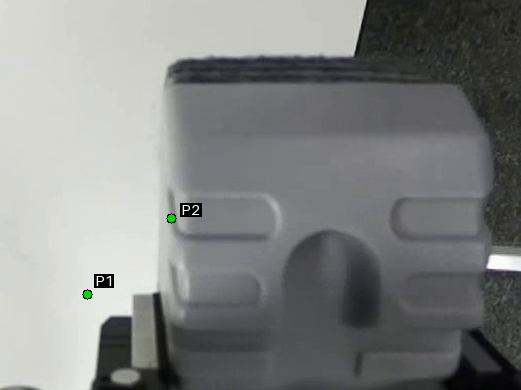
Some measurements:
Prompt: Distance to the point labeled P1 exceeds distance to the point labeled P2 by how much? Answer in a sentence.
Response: The point labeled P1 is farther by 20.6 centimeters.

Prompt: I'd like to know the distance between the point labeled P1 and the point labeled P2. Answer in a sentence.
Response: That's roughly 22.0 centimeters.

